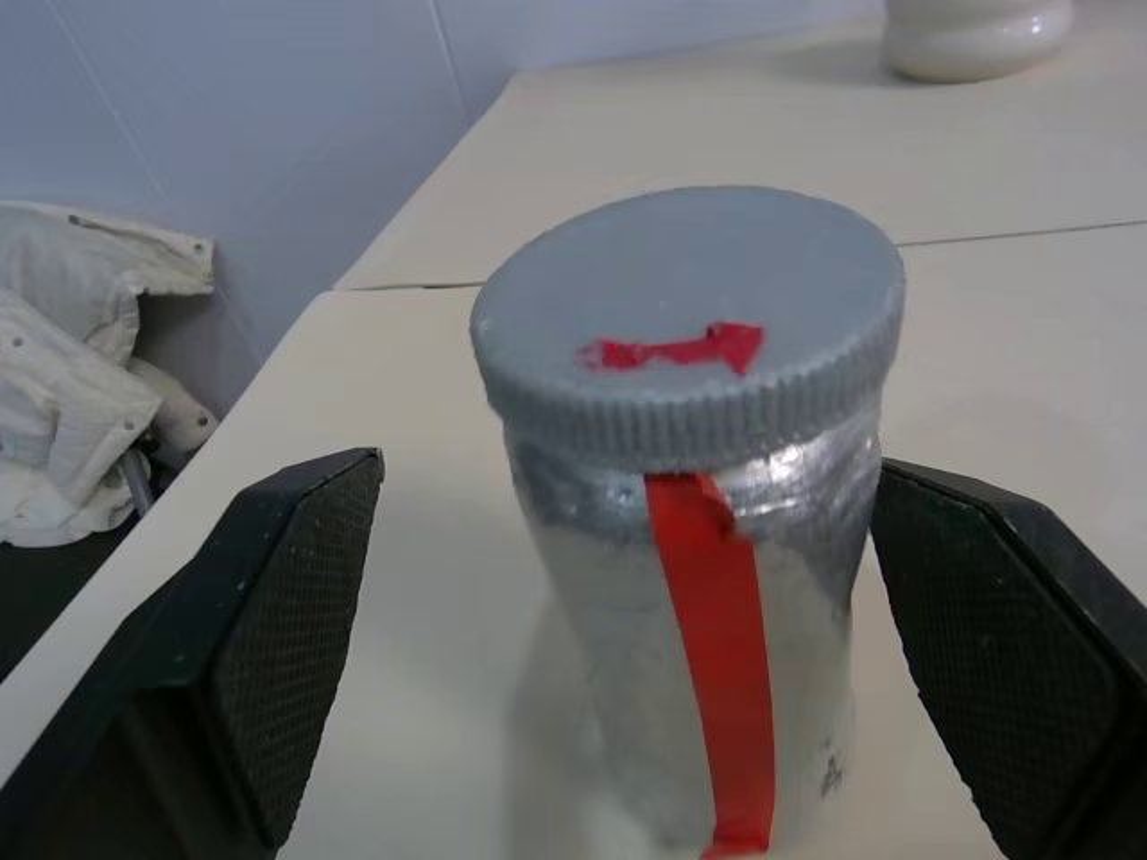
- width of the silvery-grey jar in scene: 4 cm
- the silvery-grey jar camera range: 8 cm
